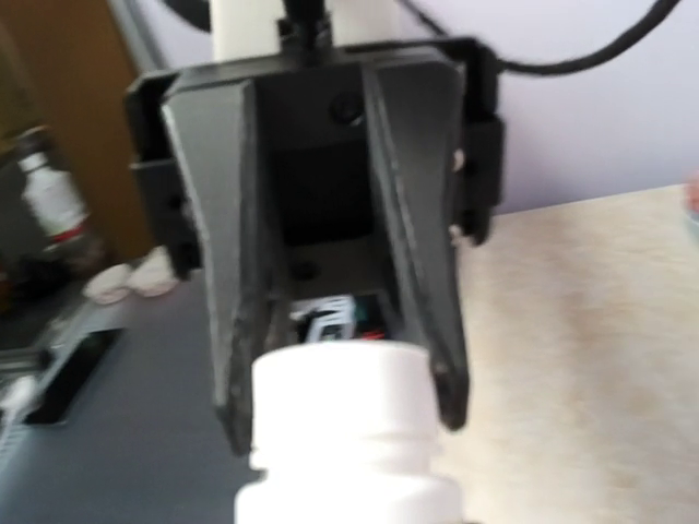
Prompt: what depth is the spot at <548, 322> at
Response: About 49.1 cm.

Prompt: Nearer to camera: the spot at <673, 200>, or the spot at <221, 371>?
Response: The spot at <221, 371>.

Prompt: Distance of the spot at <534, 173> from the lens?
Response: About 68.4 cm.

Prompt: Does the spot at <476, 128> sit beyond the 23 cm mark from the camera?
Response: No.

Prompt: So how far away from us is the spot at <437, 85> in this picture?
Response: About 11.9 cm.

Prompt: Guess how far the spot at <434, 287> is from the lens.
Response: About 9.3 cm.

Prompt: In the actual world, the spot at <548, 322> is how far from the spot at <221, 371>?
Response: About 45.4 cm.

